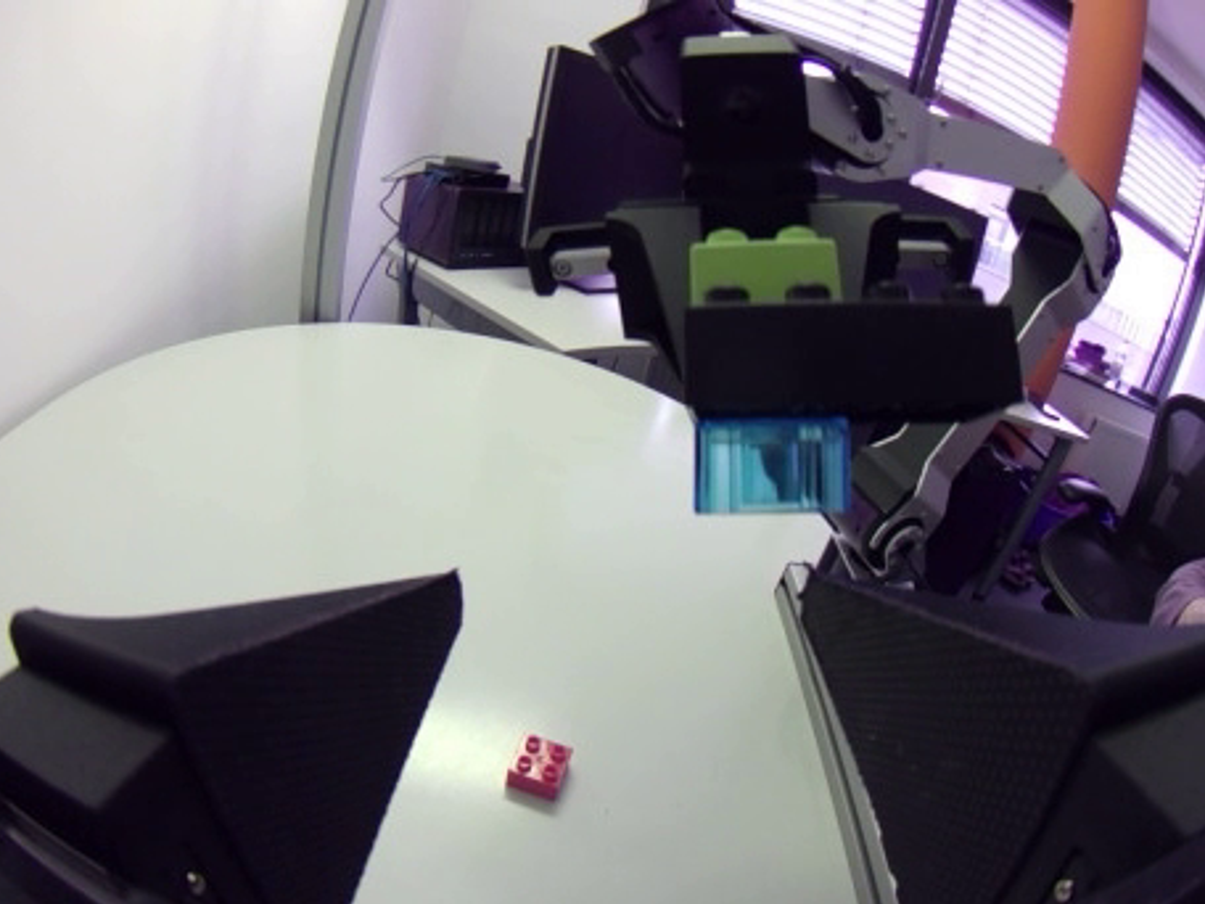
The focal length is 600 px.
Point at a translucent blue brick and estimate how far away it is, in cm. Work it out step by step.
Position in the image: (770, 461)
Endpoints: (696, 465), (846, 465)
Span in the image = 846 - 696 = 150 px
True span ≈ 2.8 cm
Depth = focal length · true span / span in the image = 600 · 2.8 / 150 = 11.2 cm
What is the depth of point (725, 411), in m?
0.103
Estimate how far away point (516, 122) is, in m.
1.904
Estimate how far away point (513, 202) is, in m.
1.355
